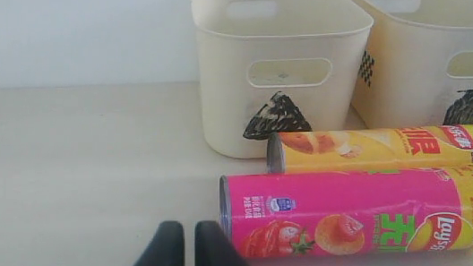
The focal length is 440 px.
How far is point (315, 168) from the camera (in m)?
0.39
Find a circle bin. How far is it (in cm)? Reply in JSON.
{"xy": [280, 43], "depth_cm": 40.4}
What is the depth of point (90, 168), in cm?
49.7
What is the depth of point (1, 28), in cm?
65.4
